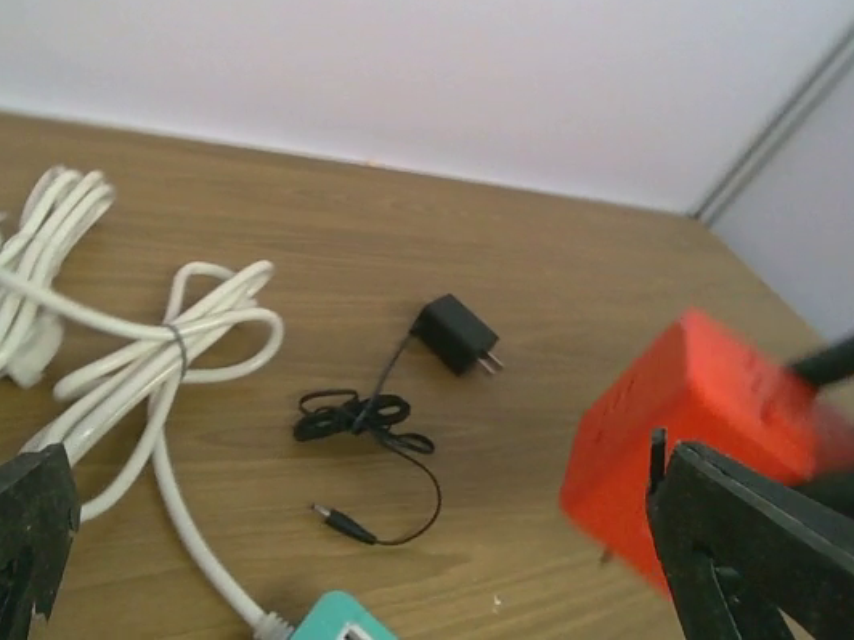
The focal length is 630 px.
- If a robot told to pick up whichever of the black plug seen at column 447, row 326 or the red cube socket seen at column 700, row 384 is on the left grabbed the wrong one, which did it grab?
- The red cube socket.
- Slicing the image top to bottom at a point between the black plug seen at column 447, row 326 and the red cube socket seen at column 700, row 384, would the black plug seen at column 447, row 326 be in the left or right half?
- Left.
